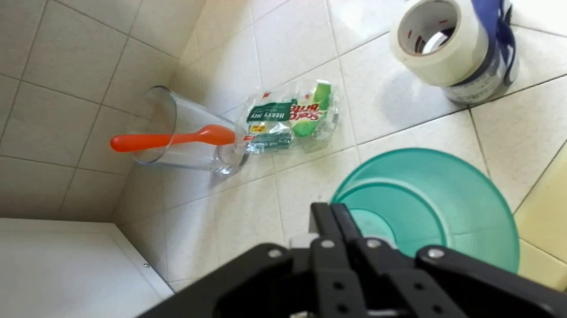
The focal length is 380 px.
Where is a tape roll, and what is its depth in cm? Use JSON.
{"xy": [453, 42], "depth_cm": 25.7}
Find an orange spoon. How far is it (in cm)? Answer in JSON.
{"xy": [215, 135], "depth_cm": 44.0}
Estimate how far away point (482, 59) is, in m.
0.286
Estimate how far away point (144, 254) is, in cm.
60.6
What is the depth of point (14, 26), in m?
0.449
